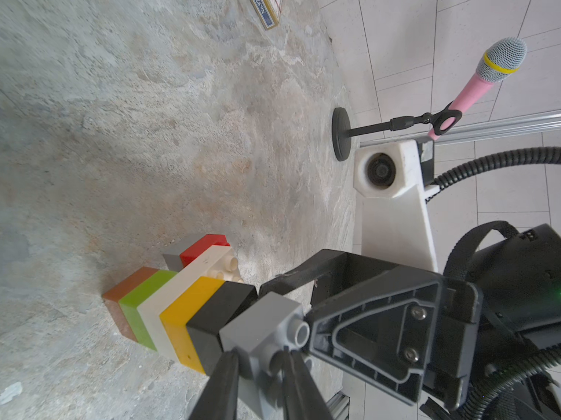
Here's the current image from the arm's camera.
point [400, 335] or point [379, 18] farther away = point [379, 18]
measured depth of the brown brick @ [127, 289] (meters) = 0.135
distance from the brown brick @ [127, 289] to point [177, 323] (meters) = 0.052
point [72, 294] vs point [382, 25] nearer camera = point [72, 294]
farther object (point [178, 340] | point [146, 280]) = point [146, 280]
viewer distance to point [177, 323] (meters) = 0.106
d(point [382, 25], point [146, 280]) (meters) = 0.601
